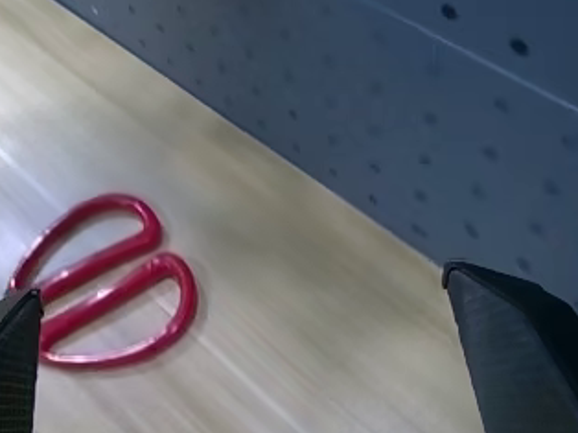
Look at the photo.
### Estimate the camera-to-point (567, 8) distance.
19.4 centimeters or so.

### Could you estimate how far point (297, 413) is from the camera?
I'd say 29.0 centimeters.

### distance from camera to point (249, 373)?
That's 30.1 centimeters.

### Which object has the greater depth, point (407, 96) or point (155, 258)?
Point (155, 258) lies farther out.

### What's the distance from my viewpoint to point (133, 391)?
Depth: 29.8 centimeters.

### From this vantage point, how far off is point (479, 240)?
Depth: 29.1 centimeters.

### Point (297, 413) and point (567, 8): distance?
Roughly 17.6 centimeters in a straight line.

